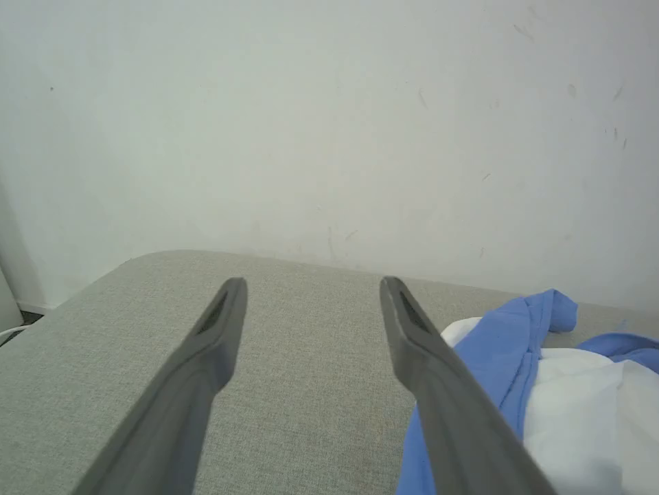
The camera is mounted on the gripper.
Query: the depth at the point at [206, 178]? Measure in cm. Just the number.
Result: 61.4
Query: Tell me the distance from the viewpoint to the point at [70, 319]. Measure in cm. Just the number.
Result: 35.4
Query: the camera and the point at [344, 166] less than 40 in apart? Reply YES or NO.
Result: YES.
